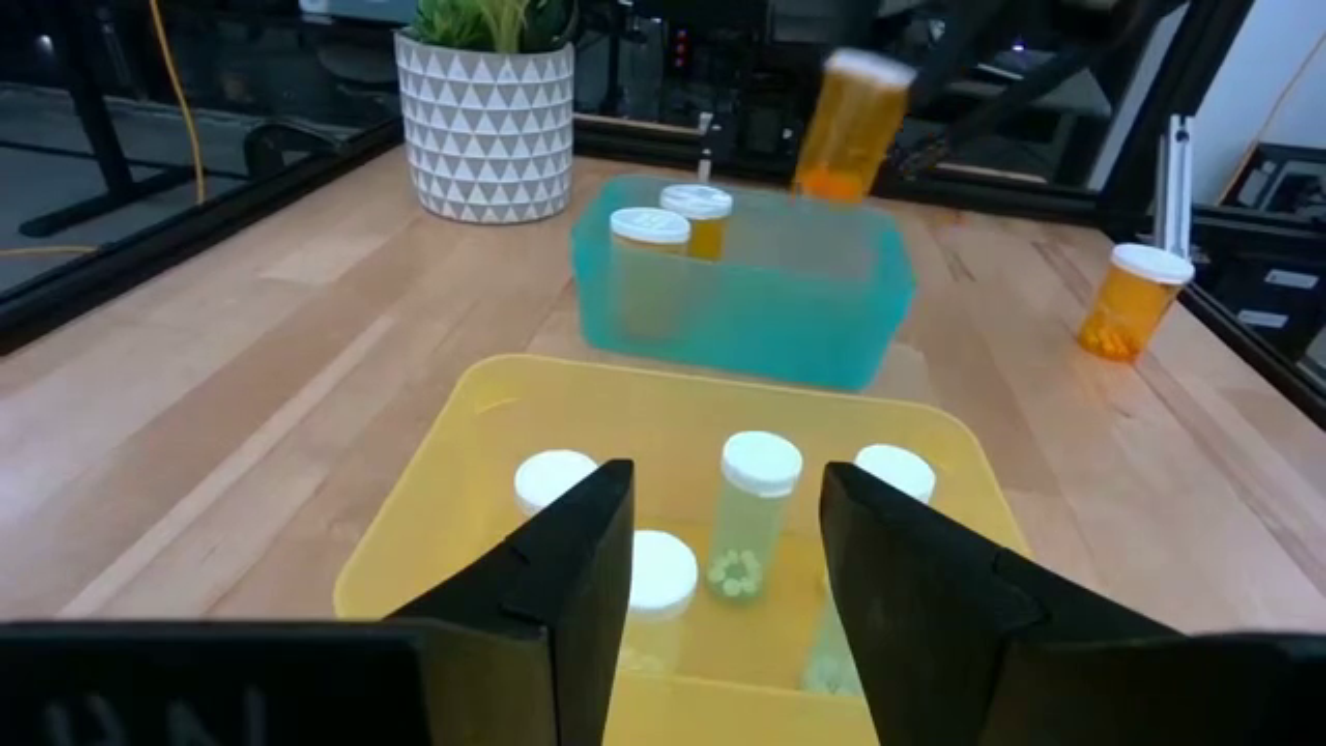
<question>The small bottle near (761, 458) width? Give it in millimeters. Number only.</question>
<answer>22</answer>
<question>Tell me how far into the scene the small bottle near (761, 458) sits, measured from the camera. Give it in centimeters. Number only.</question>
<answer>22.6</answer>
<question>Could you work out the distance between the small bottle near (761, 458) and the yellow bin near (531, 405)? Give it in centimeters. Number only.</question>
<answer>9.4</answer>
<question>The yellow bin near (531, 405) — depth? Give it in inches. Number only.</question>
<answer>10.4</answer>
